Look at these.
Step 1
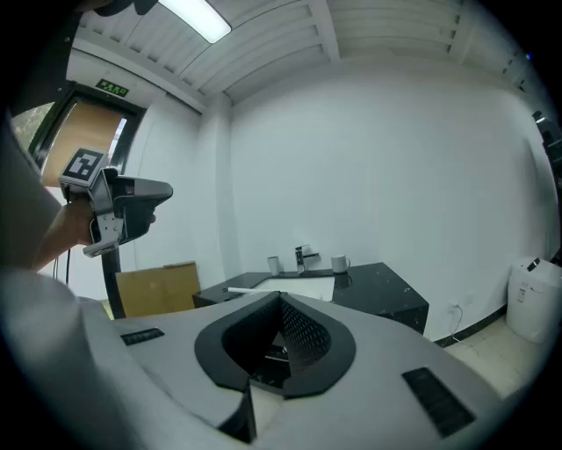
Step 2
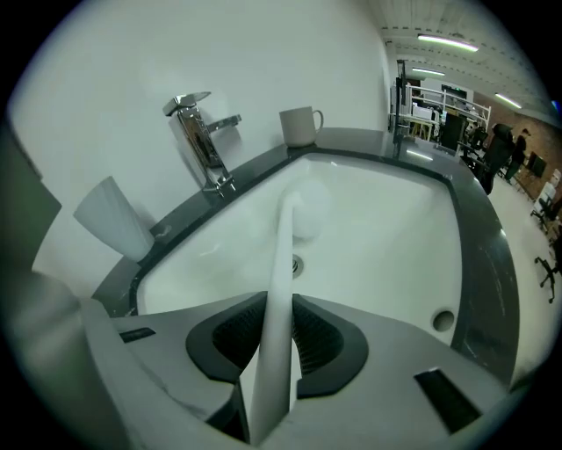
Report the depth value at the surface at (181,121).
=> 15.8 cm.
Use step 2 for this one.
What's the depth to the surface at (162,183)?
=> 22.1 cm.
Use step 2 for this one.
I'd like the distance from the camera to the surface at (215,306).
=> 7.3 cm.
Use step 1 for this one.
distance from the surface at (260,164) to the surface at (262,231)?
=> 63.7 cm.
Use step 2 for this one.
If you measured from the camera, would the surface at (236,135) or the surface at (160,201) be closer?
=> The surface at (160,201).
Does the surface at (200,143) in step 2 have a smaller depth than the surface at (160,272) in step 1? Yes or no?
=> Yes.
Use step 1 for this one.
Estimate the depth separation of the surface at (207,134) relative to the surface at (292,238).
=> 20.2 cm.
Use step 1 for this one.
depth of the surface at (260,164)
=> 119.9 cm.
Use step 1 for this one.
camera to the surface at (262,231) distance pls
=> 115.7 cm.
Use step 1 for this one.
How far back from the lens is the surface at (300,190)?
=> 103.7 cm.
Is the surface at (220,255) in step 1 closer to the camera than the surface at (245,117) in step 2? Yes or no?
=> No.
